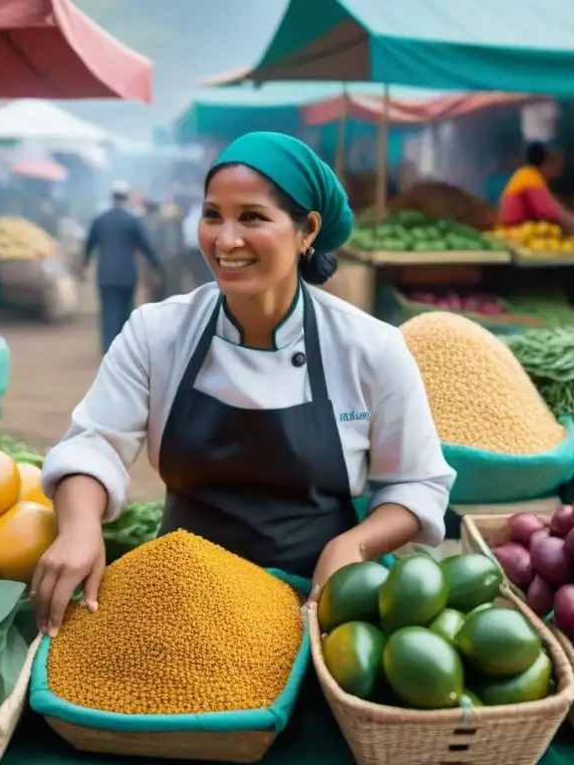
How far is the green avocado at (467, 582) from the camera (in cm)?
142.0
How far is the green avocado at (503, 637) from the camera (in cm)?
126.0
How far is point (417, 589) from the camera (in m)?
1.318
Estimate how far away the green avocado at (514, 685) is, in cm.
126.9
